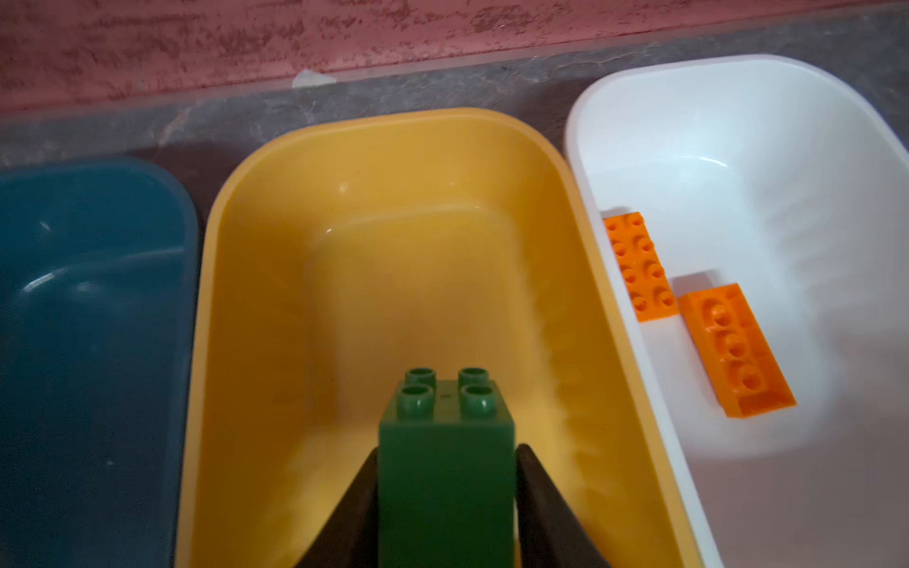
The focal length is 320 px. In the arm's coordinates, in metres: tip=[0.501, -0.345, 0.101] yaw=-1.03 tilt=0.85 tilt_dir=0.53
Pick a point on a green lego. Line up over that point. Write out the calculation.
Green lego: pixel (445, 467)
Where the gripper would land: (448, 466)
Gap right in the picture ~ -0.001 m
Gap up in the picture ~ 0.002 m
Picture right, in the arm's axes = (cos(yaw), sin(yaw)) = (cos(-1.03), sin(-1.03)) = (0.515, -0.857)
Picture up, in the arm's axes = (-sin(yaw), cos(yaw)) = (0.857, 0.515)
Move = gap right * picture right + gap up * picture up = -0.001 * (0.515, -0.857) + 0.002 * (0.857, 0.515) = (0.001, 0.002) m
Goal = tip + move = (0.501, -0.345) + (0.001, 0.002) = (0.502, -0.343) m
Distance to move = sqrt(0.001**2 + 0.002**2) = 0.002 m
Already lined up (within 0.02 m)? 0.002 < 0.02, so yes
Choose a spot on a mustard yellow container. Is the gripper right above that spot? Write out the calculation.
Mustard yellow container: pixel (394, 122)
Where the gripper would land: (448, 466)
Gap right in the picture ~ -0.026 m
Gap up in the picture ~ 0.139 m
Picture right, in the arm's axes = (cos(yaw), sin(yaw)) = (cos(-1.03), sin(-1.03)) = (0.515, -0.857)
Picture up, in the arm's axes = (-sin(yaw), cos(yaw)) = (0.857, 0.515)
Move = gap right * picture right + gap up * picture up = -0.026 * (0.515, -0.857) + 0.139 * (0.857, 0.515) = (0.106, 0.094) m
Goal = tip + move = (0.501, -0.345) + (0.106, 0.094) = (0.607, -0.251) m
Distance to move = sqrt(0.106**2 + 0.094**2) = 0.142 m
Lined up (within 0.02 m)? 0.142 >= 0.02, so no
